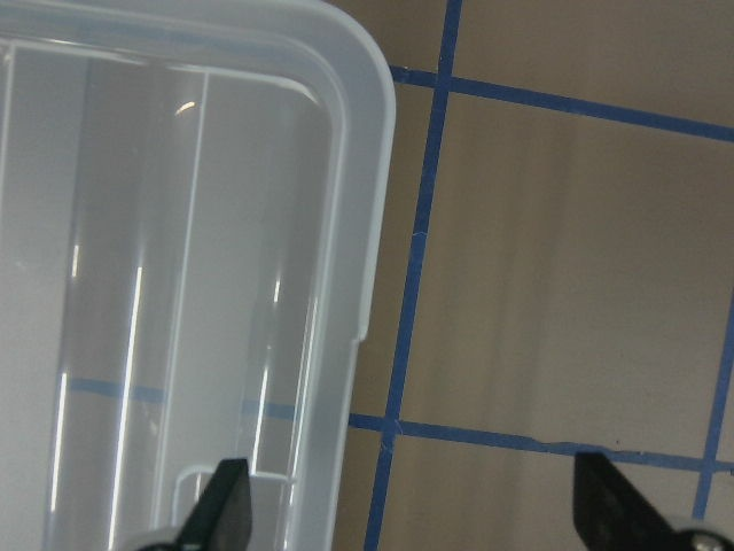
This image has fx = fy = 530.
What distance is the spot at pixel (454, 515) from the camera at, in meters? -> Roughly 0.385 meters.
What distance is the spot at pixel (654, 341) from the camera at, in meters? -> Roughly 0.384 meters.
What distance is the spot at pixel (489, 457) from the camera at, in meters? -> Roughly 0.383 meters.
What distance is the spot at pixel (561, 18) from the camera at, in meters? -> Roughly 0.363 meters.
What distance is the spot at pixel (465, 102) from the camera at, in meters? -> Roughly 0.363 meters.
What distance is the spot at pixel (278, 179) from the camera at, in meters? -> Roughly 0.359 meters.
